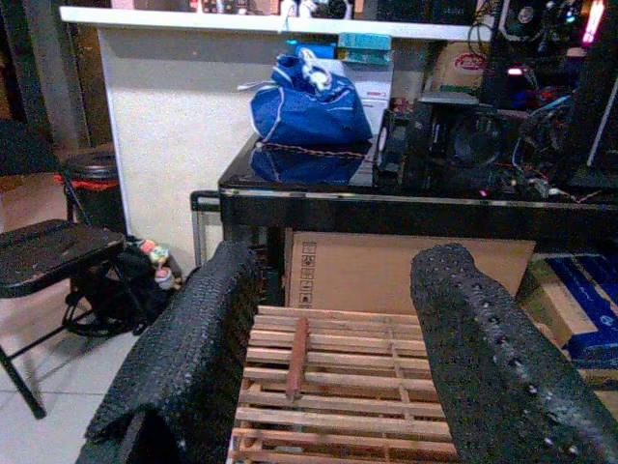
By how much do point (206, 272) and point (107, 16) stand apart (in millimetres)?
1277

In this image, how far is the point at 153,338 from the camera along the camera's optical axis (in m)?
0.065

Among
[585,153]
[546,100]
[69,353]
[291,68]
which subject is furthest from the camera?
[69,353]

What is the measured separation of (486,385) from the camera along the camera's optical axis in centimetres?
6.5

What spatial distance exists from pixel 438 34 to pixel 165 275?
113.6cm

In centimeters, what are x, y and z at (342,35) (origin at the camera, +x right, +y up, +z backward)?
(8.5, 49.5, -101.0)

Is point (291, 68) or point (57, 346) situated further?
point (57, 346)

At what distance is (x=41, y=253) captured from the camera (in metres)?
1.047

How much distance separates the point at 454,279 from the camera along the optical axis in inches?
3.21

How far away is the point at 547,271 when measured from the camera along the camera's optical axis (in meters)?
0.809

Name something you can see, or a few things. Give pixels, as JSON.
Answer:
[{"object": "wooden rack", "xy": [337, 387]}]

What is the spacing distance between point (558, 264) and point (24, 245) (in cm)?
135.4

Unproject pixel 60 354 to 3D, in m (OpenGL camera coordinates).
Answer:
(-0.779, -0.398, -1.216)

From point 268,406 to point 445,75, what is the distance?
0.932m

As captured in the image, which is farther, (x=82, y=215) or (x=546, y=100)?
(x=82, y=215)

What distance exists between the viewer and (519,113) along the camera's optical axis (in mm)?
864

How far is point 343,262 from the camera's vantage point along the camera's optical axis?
29.47 inches

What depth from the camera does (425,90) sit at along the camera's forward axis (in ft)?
3.915
